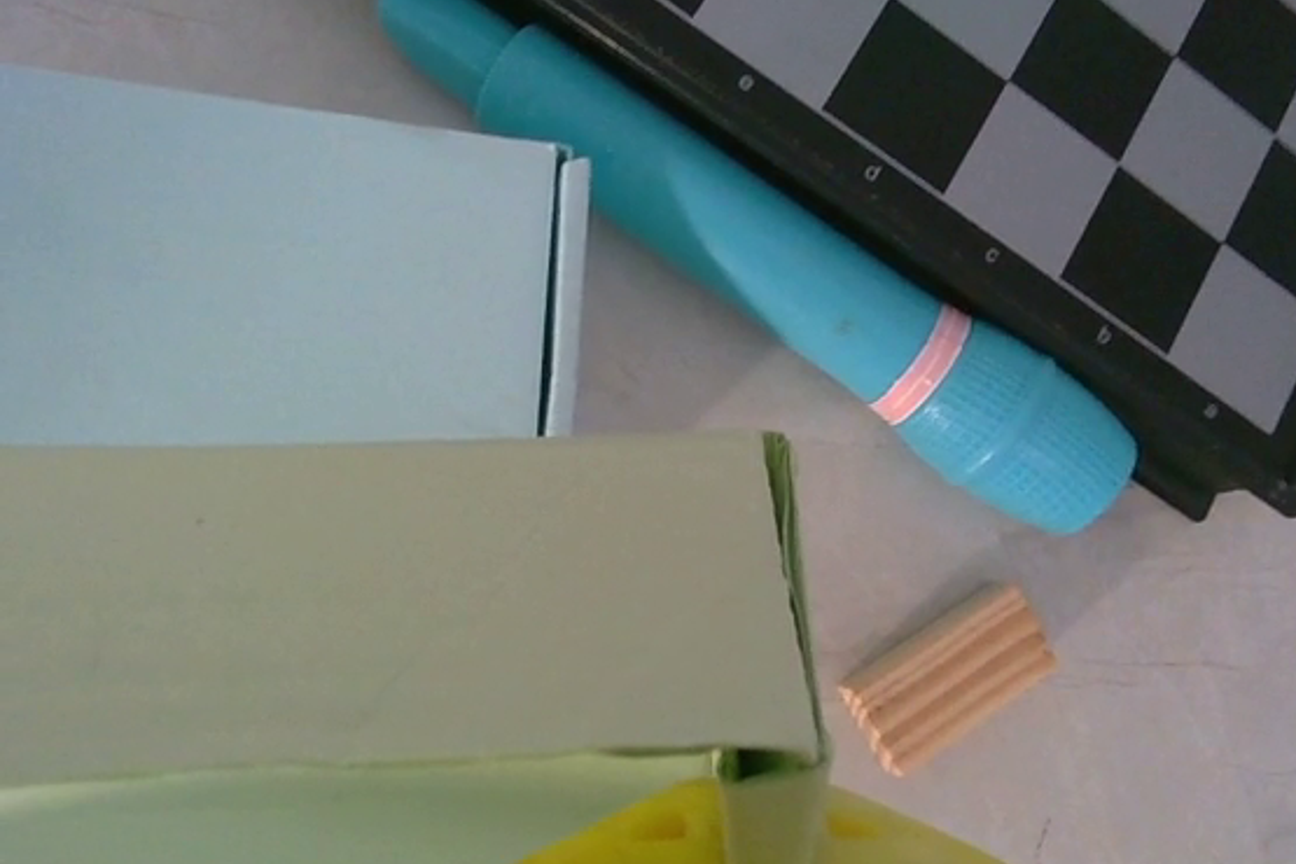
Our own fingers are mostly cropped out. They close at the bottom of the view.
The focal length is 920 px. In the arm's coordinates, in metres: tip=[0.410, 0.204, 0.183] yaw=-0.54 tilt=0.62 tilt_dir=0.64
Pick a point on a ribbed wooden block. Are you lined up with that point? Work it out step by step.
Ribbed wooden block: at (937, 685)
Going straight down, the gripper lands at: (609, 699)
Error right in the picture: about 0.096 m
Error up in the picture: about -0.003 m
Picture right, in the arm's axes = (cos(yaw), sin(yaw)) = (cos(-0.54), sin(-0.54)) = (0.858, -0.514)
Picture up, in the arm's axes = (-sin(yaw), cos(yaw)) = (0.514, 0.858)
Move = error right * picture right + error up * picture up = 0.096 * (0.858, -0.514) + (-0.003) * (0.514, 0.858) = (0.081, -0.052) m
New position = tip + move = (0.410, 0.204) + (0.081, -0.052) = (0.491, 0.152) m
Distance to move = sqrt(0.081^2 + (-0.052)^2) = 0.096 m
Lined up (within 0.02 m)? 0.096 >= 0.02, so no
